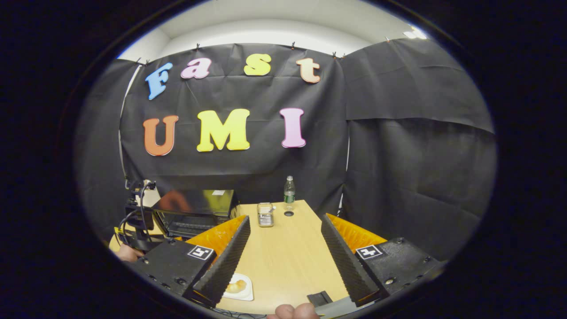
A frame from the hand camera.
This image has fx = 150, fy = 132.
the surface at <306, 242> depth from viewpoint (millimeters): 492
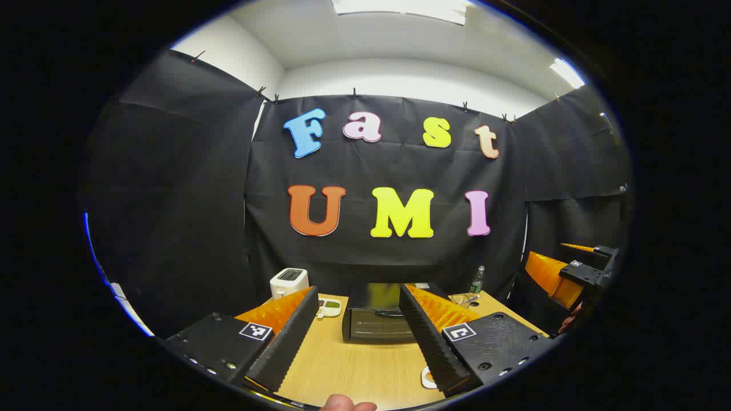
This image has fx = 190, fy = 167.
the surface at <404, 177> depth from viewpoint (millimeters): 867
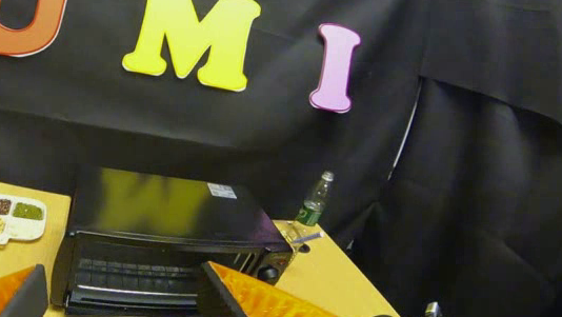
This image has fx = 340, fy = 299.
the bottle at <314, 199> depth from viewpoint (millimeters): 799
